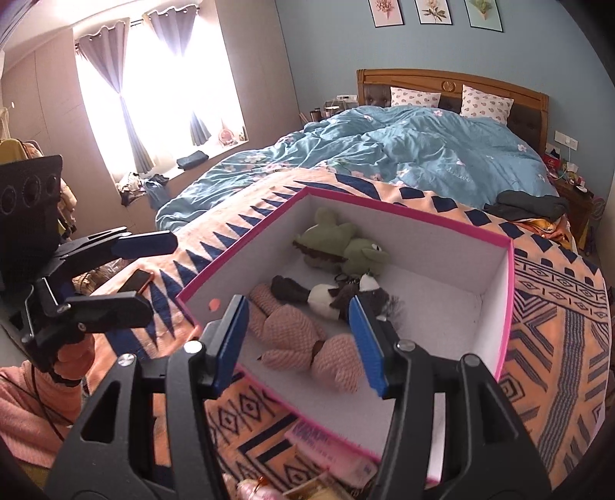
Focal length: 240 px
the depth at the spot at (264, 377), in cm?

24 cm.

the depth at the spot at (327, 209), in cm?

33 cm.

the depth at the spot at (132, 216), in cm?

176 cm.

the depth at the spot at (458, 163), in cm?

74 cm.

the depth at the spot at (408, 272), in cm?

31 cm.

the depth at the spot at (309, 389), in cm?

22 cm.

